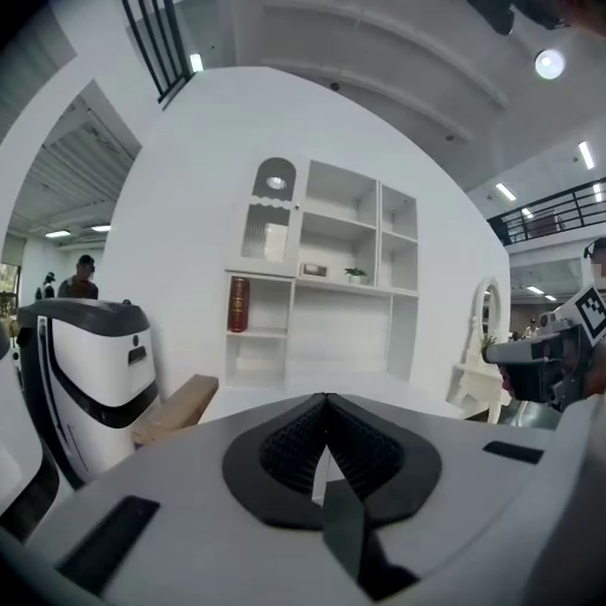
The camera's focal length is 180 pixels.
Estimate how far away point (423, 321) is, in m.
1.222
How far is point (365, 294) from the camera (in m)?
1.099
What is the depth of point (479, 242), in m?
1.512
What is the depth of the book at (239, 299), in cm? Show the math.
Real size ≈ 22.9 cm
Opposite edges: (237, 332), (241, 276)
Apparent size = √((241 - 237)² + (332 - 276)²) = 56 px
Depth = focal length · real size / apparent size = 180 · 22.9 / 56 = 73.6 cm
